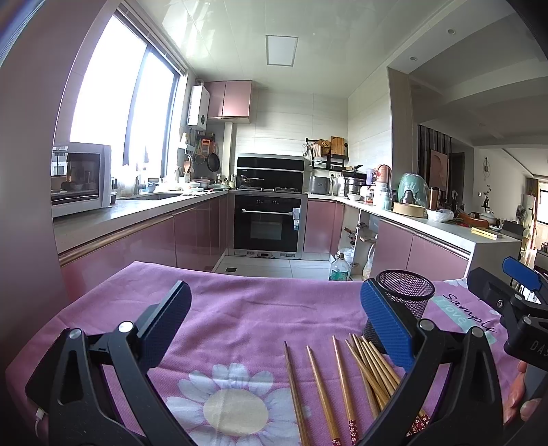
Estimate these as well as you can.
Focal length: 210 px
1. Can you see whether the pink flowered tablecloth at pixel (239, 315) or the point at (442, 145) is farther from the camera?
The point at (442, 145)
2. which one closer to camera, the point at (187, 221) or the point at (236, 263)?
The point at (187, 221)
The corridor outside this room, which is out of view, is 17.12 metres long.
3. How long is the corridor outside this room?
The corridor is 17.12 metres long.
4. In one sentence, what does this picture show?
It shows a kitchen with pinkish-purple cabinets behind a table covered by a purple flowered cloth, with a black mesh cup, several thin wooden sticks and black gripper fingers in the foreground.
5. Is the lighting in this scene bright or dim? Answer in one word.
Bright
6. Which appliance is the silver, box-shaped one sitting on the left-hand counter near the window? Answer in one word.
Microwave
